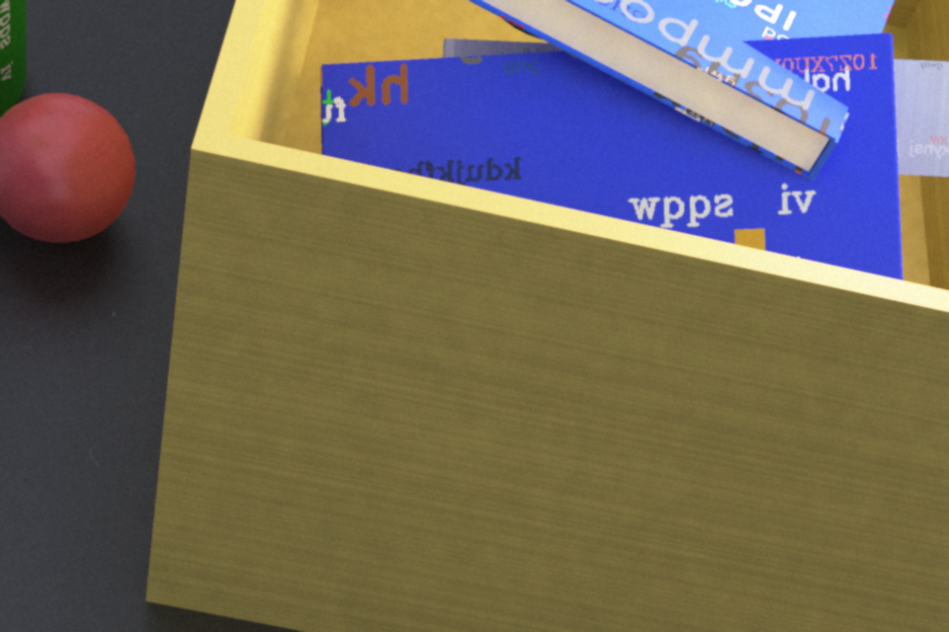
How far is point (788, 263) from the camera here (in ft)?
1.37

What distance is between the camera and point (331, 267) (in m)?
0.43

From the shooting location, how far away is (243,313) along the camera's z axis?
17.61 inches

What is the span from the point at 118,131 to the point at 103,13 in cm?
12.7

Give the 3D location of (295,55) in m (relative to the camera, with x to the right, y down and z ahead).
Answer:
(-0.070, -0.101, 0.658)

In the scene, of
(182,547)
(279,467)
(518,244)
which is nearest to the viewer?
(518,244)

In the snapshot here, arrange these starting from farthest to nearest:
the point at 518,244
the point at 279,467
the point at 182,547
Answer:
the point at 182,547, the point at 279,467, the point at 518,244

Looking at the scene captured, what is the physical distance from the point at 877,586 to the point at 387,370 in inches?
6.74

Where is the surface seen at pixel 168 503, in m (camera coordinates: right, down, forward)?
(-0.094, 0.058, 0.521)

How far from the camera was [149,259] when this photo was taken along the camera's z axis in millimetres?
661

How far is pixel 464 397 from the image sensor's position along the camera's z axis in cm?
46.5

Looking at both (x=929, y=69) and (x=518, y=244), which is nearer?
(x=518, y=244)

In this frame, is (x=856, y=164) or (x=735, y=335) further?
(x=856, y=164)

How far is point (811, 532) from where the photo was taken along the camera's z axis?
498 millimetres

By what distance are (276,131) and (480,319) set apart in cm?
22.3

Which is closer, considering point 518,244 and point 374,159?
point 518,244

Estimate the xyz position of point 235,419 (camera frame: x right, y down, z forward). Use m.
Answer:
(-0.068, 0.030, 0.484)

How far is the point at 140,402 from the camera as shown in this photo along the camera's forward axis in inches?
24.36

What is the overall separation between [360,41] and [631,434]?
13.46 inches

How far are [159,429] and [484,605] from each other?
14.4cm

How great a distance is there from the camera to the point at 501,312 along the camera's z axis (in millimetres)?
436

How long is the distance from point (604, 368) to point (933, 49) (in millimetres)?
415

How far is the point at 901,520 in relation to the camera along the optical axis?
489 mm
